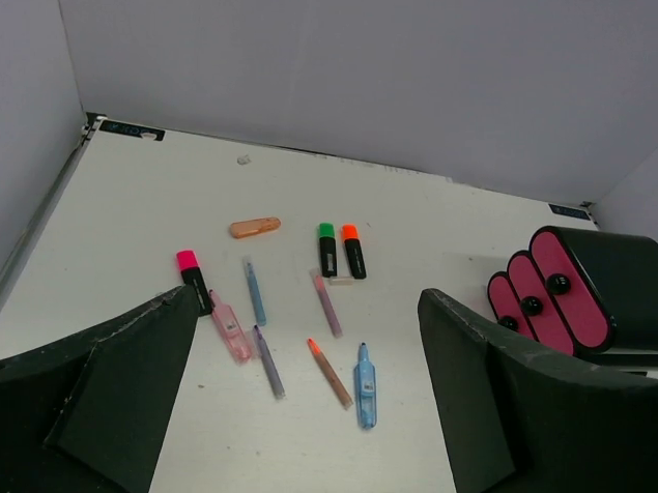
- distance from camera to point x=399, y=347? Roughly is fine.
- 24 in
- What's the camera depth reading for point x=126, y=407? Roughly is fine.
- 4 in
- how far away is point x=146, y=88 from point x=76, y=389
Roughly is fine.
- 31 in
- Relative to the camera, is point x=16, y=460 farther off than point x=222, y=241? Return a boolean.
- False
- Tell me whether point x=146, y=88 is closer to the camera than point x=76, y=389. Return a boolean.
- False
